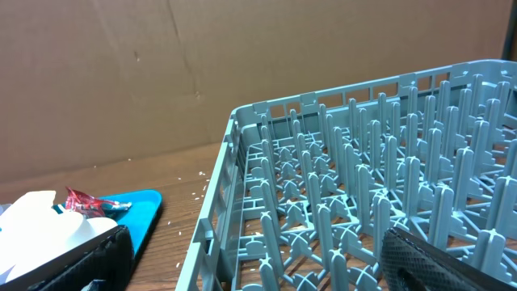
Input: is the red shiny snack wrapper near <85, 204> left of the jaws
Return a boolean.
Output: True
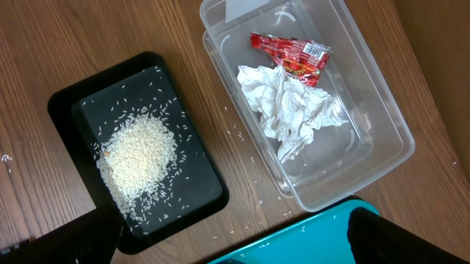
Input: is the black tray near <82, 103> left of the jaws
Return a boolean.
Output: True
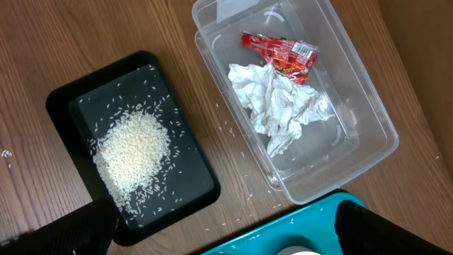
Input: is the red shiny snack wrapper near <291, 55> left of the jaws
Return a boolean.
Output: False
